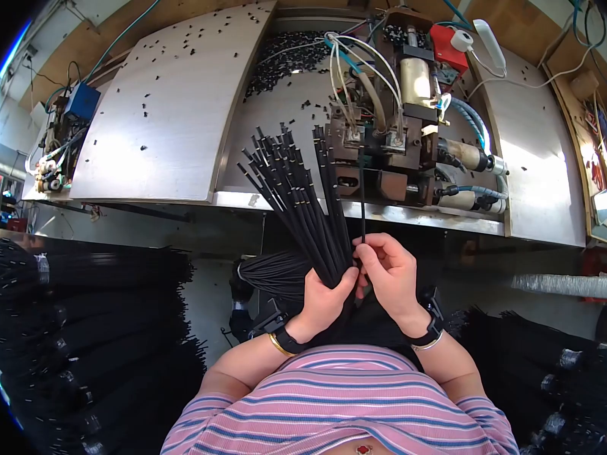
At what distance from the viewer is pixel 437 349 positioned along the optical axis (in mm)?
276

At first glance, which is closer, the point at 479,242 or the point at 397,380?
the point at 397,380

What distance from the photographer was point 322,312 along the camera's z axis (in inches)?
11.95

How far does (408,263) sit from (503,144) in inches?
13.33

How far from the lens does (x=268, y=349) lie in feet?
1.138

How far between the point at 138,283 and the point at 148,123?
0.419 meters

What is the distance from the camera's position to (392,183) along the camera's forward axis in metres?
0.268

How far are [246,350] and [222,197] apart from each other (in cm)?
25.7

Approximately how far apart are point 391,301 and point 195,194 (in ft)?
1.068

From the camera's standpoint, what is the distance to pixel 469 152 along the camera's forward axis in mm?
248

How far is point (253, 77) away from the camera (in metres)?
0.479

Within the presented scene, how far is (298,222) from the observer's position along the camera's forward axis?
24.9 centimetres

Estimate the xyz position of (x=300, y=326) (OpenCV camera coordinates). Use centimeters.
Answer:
(-0.6, 14.6, 32.0)

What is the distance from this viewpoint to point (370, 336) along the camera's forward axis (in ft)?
1.418

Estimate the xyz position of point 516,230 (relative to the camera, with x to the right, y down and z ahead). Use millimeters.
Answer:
(376, 2, 284)

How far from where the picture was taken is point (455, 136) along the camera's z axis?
1.396 feet

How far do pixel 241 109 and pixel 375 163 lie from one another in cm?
33.9

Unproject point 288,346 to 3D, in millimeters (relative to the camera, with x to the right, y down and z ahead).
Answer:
(-26, 183, 326)

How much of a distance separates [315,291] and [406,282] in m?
0.122
